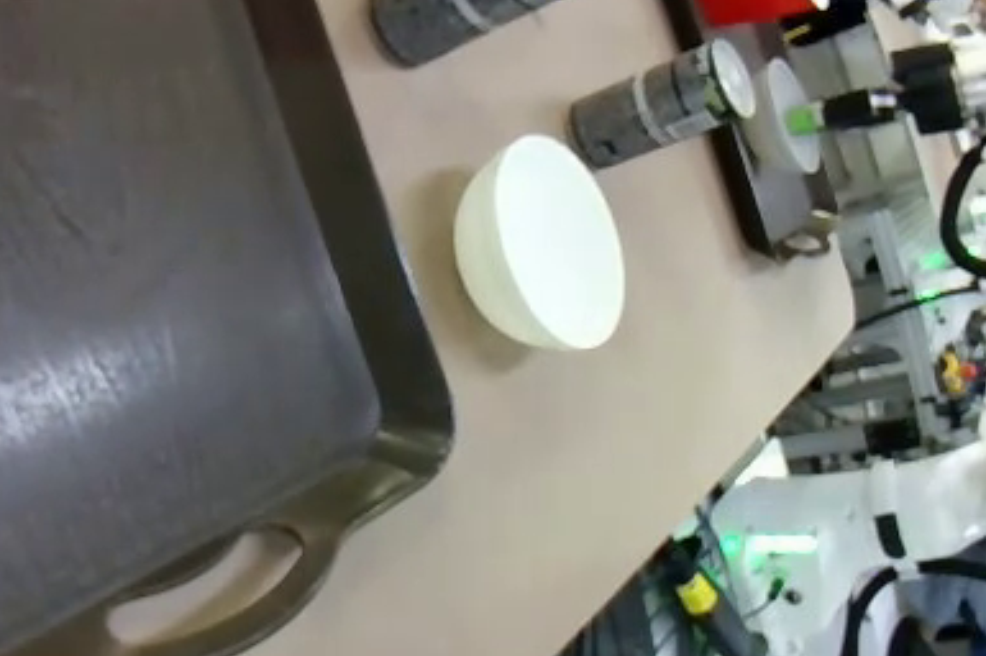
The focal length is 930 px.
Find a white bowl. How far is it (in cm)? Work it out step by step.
Pixel: (536, 239)
Edges: (504, 149), (571, 350)
Size in pixels = sqrt((571 - 504)^2 + (350 - 149)^2) = 212 px
True size: about 10.5 cm
Distance = focal length * true size / size in pixels = 930 * 10.5 / 212 = 46.1 cm
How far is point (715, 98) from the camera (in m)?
0.531
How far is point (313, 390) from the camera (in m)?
0.383
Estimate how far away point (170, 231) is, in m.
0.335
